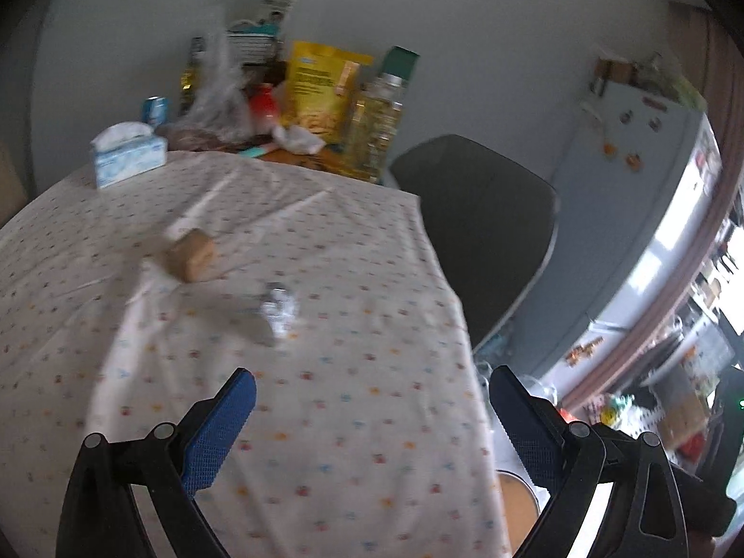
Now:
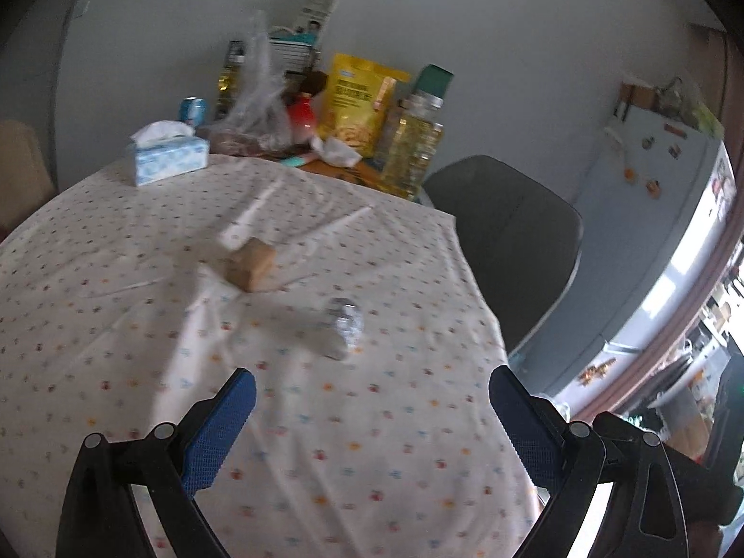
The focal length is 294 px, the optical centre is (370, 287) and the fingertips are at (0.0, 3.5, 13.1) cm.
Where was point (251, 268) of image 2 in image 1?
[187, 258]
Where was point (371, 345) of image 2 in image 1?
[308, 330]
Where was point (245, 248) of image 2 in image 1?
[185, 239]
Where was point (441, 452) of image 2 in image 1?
[381, 446]
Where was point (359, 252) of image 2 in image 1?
[308, 236]
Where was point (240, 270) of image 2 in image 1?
[178, 261]
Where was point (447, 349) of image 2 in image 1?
[395, 333]
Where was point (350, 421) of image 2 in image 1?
[278, 411]
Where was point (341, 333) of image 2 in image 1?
[267, 318]
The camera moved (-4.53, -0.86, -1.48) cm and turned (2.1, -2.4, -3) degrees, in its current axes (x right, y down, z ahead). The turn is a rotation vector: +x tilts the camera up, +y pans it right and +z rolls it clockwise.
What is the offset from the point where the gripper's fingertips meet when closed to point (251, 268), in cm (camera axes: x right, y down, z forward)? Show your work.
In image 1: (187, 258)
Lens distortion: too large to triangulate
Estimated depth ~ 24.5 cm
Right of the camera ~ -10.6 cm
Down from the camera ~ -1.7 cm
Offset = (right, down, depth) - fingertips = (-10.6, -1.7, 24.5) - (0.0, 3.5, 13.1) = (-10.6, -5.2, 11.4) cm
Would closing now pinch that exact spot? no
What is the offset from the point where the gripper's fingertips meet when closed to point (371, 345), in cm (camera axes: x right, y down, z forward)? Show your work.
In image 1: (308, 330)
Lens distortion: small
Corrected for the turn = (308, 330) rotated by (-2.1, 2.4, 3) degrees = (318, 338)
Disparity in x = 318 - 371 = -53 px
Pixels from centre = 318 - 370 = -52 px
Depth = (focal length * move right - pixels from centre * move ahead) / disparity = (294 * (-4.53) - (-52) * (-1.48)) / (-53) = (-1331.82 - 76.96) / (-53) = -1408.78 / (-53) = 26.6 cm
Right of the camera = (x - centre x) * depth / focal length = (371 - 370) * 26.6 / 294 = 0.1 cm
Down from the camera = (y - centre y) * depth / focal length = (345 - 287) * 26.6 / 294 = 5.2 cm
Offset = (right, down, depth) - fingertips = (0.1, 5.2, 26.6) - (0.0, 3.5, 13.1) = (0.1, 1.7, 13.5) cm
Would closing now pinch that exact spot? no
